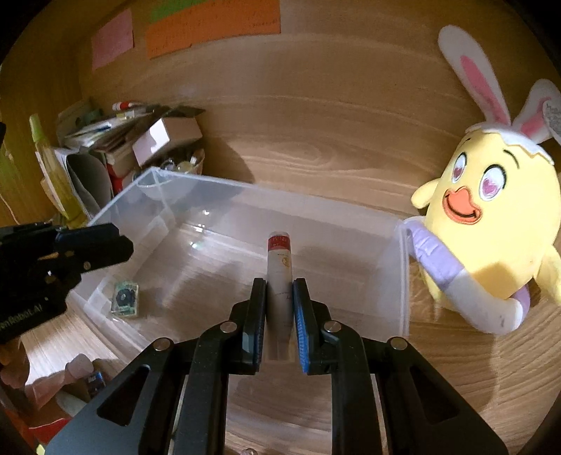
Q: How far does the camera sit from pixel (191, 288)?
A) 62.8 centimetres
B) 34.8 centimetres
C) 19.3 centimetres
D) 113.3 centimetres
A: C) 19.3 centimetres
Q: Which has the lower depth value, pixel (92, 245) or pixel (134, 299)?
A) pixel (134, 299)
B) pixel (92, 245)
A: B) pixel (92, 245)
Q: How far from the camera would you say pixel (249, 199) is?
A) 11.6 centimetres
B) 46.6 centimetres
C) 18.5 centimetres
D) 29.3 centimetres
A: C) 18.5 centimetres
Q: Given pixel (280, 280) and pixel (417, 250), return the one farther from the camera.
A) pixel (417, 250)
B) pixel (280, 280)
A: A) pixel (417, 250)
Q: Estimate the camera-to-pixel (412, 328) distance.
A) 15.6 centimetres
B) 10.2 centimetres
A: A) 15.6 centimetres
